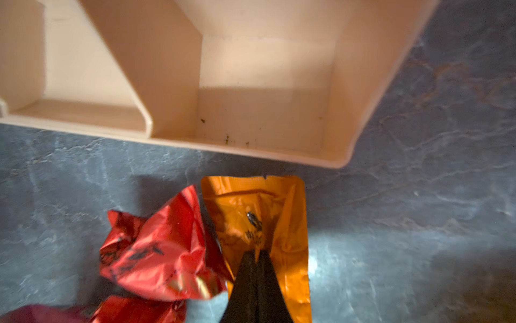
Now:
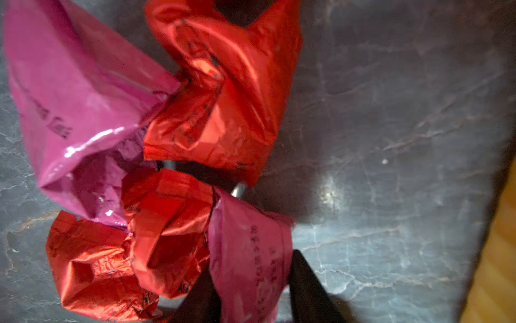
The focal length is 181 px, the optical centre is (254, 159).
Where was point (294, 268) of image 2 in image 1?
on the gripper
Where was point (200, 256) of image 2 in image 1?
moved
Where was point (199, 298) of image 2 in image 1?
on the gripper
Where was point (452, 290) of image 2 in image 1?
out of view
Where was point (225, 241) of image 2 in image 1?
moved
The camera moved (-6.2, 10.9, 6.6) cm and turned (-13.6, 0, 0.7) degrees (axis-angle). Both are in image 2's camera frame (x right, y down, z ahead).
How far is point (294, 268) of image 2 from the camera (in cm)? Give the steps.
Match in image 1: it moves with the camera, so can't triangulate
Depth by eye ≈ 8.4 cm
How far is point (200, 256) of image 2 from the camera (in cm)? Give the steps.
Match in image 1: it moved, so can't triangulate
Depth by eye ≈ 9.0 cm
